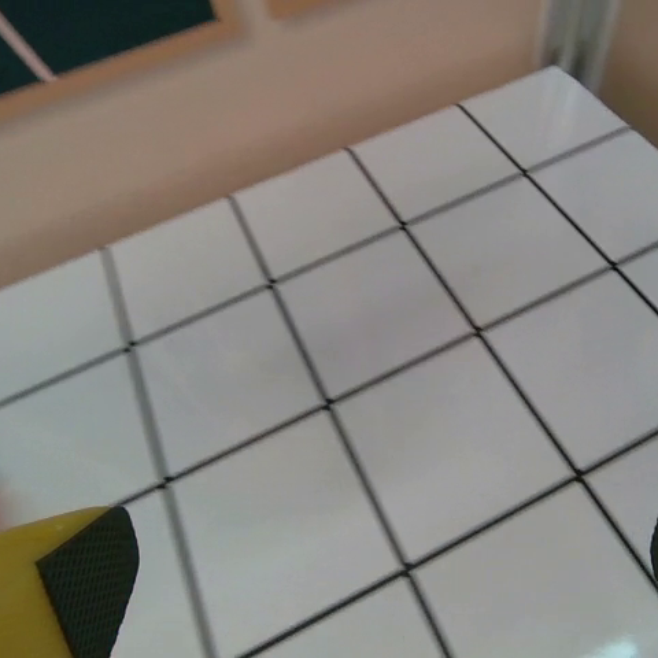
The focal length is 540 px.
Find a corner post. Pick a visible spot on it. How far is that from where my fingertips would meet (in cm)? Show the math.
Where the fingertips would meet: at (394, 534), depth: about 9.3 cm
Corner post: at (581, 36), depth: about 44.0 cm
Ahead = object depth - fingertip depth = 44.0 - 9.3 = 34.7 cm
Right of the fingertips: about 16.2 cm
Down from the fingertips: about -27.9 cm
Straight-line distance = sqrt(ahead^2 + right^2 + down^2) = sqrt(34.7^2 + 16.2^2 + (-27.9)^2) = 47.4 cm
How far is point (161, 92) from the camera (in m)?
0.355
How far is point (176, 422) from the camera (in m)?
0.319
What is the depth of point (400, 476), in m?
0.289
